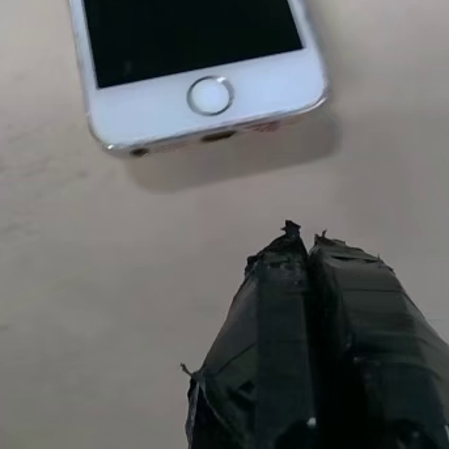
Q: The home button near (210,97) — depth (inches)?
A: ~4.8 in
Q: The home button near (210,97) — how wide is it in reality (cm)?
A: ~1.1 cm
